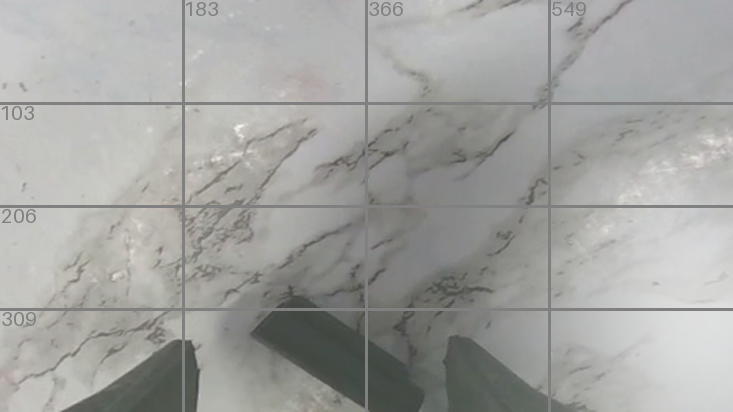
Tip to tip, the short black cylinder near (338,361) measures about 42 millimetres.
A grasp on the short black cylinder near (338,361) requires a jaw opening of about 14 millimetres.
